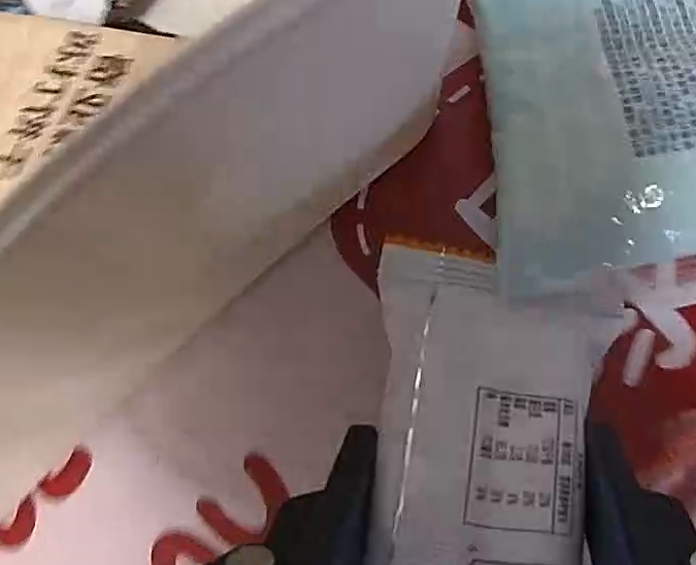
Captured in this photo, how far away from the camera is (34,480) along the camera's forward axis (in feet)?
0.476

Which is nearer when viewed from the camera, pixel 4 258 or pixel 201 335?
pixel 4 258

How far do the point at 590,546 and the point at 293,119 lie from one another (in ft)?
0.284

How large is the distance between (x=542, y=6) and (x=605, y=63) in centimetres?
2.3

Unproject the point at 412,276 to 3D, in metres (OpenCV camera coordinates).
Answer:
(0.013, -0.001, 0.130)

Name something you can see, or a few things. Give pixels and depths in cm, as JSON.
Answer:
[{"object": "tan-labelled pack", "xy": [44, 104], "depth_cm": 13.9}, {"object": "grey-and-orange snack bar", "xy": [475, 517], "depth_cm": 9.9}, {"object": "white bin", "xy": [185, 203], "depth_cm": 9.9}]

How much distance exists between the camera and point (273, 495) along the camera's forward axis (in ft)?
0.472

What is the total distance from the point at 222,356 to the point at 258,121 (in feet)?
0.250

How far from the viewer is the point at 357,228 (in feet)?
0.521

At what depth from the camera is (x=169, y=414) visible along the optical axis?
152 mm

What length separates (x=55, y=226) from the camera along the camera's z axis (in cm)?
7.6

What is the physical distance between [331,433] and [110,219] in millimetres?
80

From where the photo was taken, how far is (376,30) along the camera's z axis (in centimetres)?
9.3

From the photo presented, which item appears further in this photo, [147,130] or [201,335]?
[201,335]

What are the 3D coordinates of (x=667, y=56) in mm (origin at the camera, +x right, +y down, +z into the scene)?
(71, -53, 124)

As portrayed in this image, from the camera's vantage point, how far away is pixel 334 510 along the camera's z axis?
0.300 feet

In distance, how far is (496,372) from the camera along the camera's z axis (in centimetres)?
11.5

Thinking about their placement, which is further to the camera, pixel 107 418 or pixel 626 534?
pixel 107 418
